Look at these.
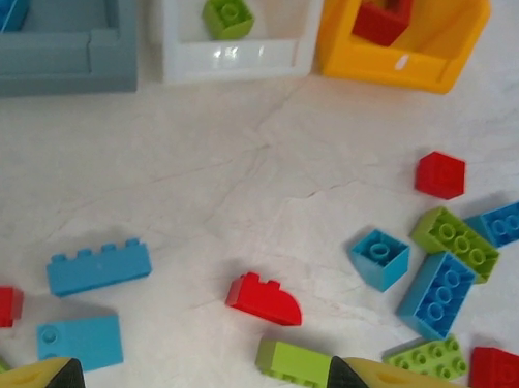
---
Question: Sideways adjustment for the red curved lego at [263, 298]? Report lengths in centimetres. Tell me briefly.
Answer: About 4.0 centimeters right, I think.

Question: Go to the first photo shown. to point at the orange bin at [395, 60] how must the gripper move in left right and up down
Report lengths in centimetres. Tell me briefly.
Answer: About 16.0 centimeters right and 5.0 centimeters up.

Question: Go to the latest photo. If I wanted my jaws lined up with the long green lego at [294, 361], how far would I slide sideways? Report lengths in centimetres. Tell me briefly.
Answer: About 5.9 centimeters right, I think.

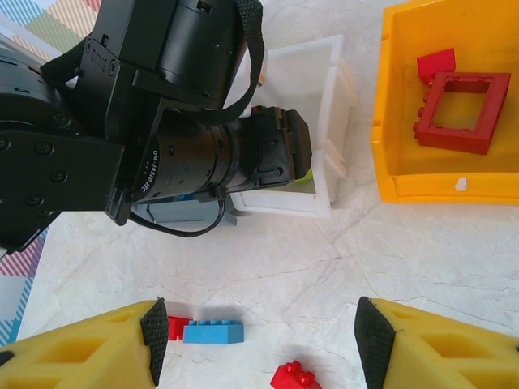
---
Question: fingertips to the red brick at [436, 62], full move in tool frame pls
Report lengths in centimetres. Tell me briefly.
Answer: Looks like 17.3 centimeters right, 5.4 centimeters up and 26.5 centimeters forward.

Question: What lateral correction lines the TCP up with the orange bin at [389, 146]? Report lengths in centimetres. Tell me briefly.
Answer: 11.8 centimeters right, approximately.

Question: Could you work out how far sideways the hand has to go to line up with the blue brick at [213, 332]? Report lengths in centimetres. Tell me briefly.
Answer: 4.9 centimeters left, roughly.

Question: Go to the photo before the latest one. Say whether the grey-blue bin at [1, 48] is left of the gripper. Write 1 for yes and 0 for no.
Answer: 1

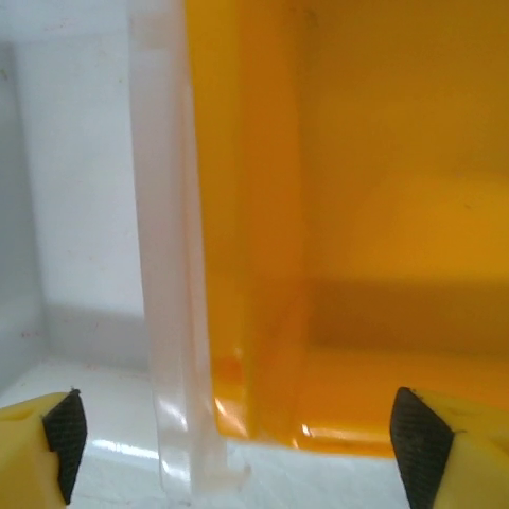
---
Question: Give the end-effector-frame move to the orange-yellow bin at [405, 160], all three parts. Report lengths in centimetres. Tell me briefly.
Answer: You'd move 5.7 centimeters right, 4.0 centimeters up and 7.2 centimeters forward.

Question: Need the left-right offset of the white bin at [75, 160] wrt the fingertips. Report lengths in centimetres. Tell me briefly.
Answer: 6.9 centimeters left.

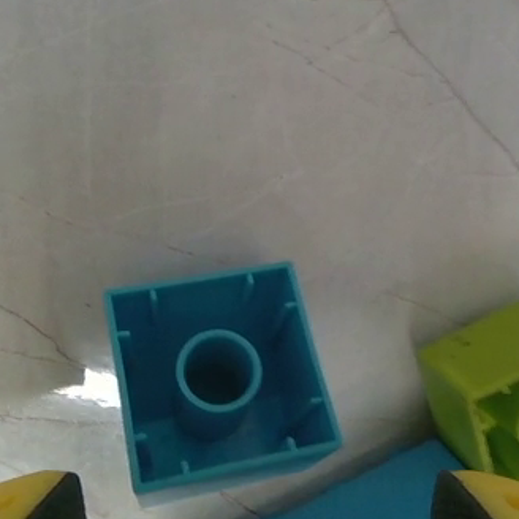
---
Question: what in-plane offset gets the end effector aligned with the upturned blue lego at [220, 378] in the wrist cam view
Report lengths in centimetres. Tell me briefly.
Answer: 0.7 centimeters left and 0.5 centimeters up, roughly.

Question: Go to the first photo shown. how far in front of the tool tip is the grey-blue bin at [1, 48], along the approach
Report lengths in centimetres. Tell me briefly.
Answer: About 20.4 centimeters.

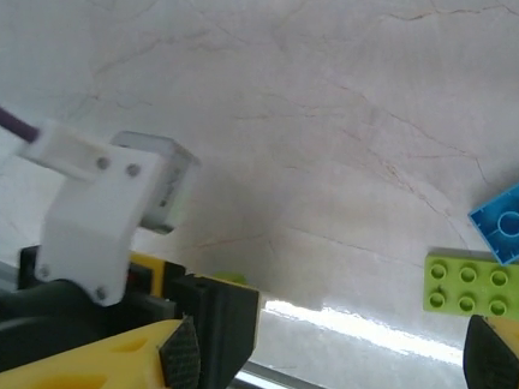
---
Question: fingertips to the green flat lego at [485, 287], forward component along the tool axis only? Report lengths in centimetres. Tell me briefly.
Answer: 13.2 centimeters or so.

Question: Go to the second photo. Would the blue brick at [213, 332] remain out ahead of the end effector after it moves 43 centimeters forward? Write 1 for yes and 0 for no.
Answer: 0

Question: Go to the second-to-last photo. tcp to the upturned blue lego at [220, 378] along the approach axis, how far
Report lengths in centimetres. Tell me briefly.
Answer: 2.4 centimeters or so.

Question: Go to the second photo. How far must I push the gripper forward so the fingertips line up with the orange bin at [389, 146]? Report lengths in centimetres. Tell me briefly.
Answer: 21.0 centimeters forward.

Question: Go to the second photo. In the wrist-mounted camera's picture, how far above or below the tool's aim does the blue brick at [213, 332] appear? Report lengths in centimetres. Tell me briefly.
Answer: About 21.4 centimeters down.

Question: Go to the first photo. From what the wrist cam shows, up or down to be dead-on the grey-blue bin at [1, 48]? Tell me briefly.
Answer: Direction: up.

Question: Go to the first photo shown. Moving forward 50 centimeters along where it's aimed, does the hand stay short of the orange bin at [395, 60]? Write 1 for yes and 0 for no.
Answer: 0

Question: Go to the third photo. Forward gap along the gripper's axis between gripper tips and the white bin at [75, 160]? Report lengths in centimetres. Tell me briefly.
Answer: Approximately 11.1 centimeters.

